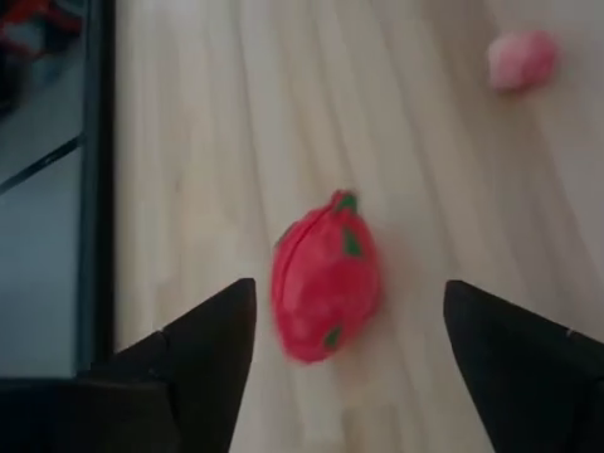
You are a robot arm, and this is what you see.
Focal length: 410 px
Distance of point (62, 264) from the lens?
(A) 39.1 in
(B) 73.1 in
B
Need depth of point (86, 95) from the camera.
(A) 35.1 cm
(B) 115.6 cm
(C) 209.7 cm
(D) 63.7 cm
A
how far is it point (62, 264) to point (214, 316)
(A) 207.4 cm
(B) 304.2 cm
A
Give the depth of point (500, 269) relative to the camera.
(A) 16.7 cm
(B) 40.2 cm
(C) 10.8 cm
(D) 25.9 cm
A
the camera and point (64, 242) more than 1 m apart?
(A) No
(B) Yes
B
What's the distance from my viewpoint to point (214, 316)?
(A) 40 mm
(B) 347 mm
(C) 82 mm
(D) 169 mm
C
